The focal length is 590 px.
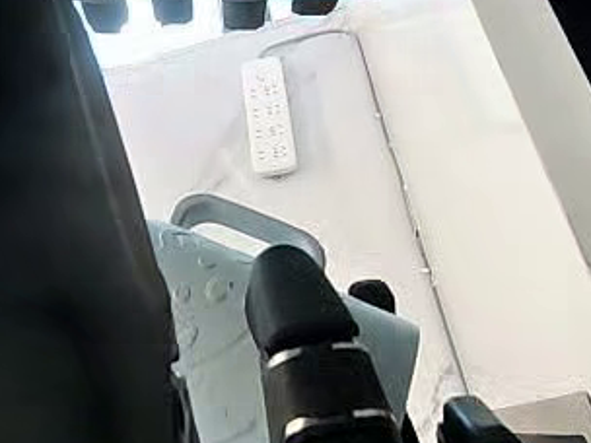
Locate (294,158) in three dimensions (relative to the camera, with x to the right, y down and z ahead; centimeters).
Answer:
(-0.5, -10.1, 96.1)

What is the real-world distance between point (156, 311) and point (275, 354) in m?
0.058

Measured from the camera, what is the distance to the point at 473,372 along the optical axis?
30.55 inches

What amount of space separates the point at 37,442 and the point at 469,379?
803 millimetres

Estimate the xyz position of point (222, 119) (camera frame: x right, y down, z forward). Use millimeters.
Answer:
(-132, -180, 1032)

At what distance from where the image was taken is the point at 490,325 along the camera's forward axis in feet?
2.176

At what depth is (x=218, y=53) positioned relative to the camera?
1.082 meters

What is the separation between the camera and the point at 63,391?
0.061 m

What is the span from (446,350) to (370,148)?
0.316 metres

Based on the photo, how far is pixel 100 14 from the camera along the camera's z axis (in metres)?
0.124

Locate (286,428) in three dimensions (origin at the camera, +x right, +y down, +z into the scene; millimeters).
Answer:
(-2, 37, 114)

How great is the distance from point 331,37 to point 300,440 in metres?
1.008

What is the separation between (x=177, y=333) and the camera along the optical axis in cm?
16.7

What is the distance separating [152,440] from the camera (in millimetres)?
72

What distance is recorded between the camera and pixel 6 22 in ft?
0.154

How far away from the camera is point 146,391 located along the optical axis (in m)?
0.070

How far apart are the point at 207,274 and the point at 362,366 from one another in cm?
5.9
